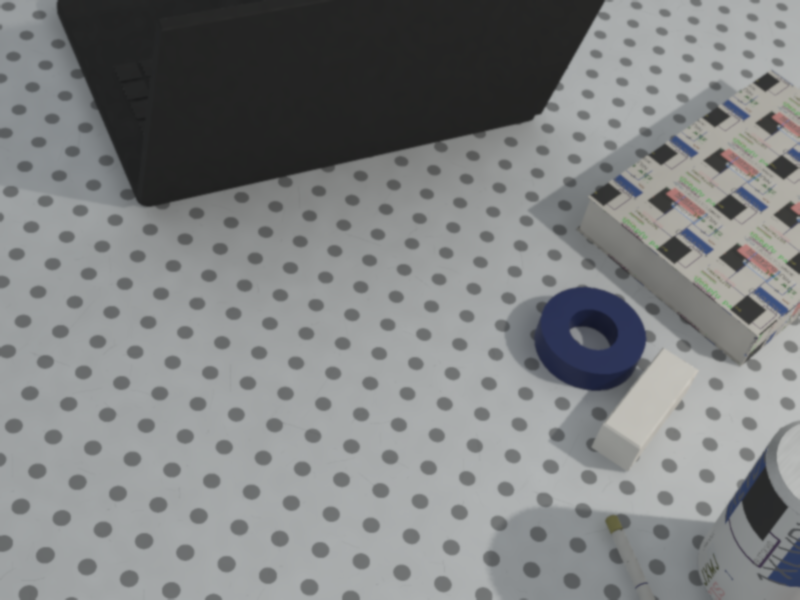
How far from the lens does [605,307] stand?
2.900 feet

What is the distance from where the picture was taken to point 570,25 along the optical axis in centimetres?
89.8

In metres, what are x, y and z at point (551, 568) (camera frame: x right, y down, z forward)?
(0.087, 0.154, 0.784)

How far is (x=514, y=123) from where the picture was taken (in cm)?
99.8

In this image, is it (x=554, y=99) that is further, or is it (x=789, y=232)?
(x=554, y=99)

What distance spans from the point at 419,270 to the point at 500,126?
151 millimetres

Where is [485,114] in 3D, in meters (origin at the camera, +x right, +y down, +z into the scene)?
(0.060, -0.131, 0.967)

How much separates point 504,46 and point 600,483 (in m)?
0.288

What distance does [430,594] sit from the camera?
76.3cm

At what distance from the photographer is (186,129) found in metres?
0.832

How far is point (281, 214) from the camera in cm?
91.7

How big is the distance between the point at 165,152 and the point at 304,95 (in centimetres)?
9.3

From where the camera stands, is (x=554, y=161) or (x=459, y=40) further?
(x=554, y=161)

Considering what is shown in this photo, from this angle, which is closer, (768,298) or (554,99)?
(768,298)

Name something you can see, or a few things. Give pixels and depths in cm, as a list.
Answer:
- book [715,219]: 92.5 cm

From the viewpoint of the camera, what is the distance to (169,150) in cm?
84.7

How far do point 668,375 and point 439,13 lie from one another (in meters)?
0.262

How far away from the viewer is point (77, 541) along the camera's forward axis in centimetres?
75.2
